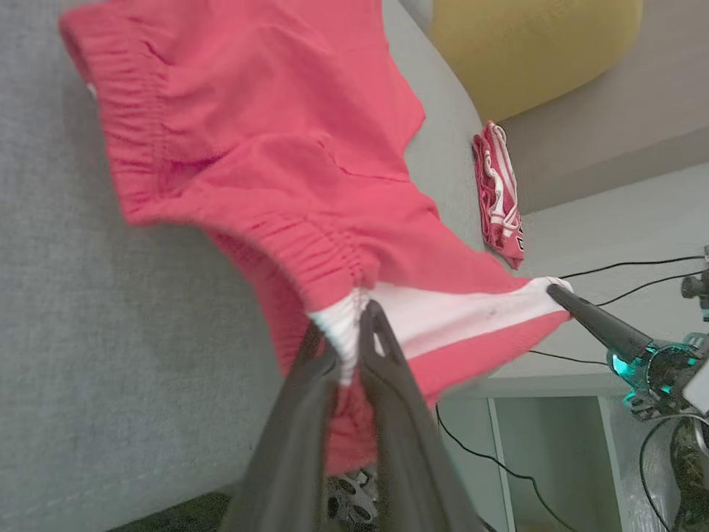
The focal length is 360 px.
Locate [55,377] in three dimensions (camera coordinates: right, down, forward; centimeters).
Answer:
(-10.7, 4.0, 12.2)

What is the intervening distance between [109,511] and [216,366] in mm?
69

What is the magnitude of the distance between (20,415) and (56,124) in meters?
0.106

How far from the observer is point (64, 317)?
127mm

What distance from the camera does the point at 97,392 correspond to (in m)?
0.132

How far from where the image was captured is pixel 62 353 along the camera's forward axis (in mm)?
125

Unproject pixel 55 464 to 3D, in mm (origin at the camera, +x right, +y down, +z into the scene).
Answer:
(-107, 71, 119)

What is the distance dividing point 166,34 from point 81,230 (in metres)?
0.084

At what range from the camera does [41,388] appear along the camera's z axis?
119mm

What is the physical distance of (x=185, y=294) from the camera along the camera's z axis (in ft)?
0.540

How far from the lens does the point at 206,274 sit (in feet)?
0.571

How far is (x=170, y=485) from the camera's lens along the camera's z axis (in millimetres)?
148

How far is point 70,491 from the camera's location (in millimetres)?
121

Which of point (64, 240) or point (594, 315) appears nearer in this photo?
point (64, 240)

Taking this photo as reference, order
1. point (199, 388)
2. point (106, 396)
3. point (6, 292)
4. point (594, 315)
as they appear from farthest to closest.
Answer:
point (594, 315) → point (199, 388) → point (106, 396) → point (6, 292)

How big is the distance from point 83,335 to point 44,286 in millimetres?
22

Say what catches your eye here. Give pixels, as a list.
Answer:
- pillow [531,44]

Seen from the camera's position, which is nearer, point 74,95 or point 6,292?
point 6,292
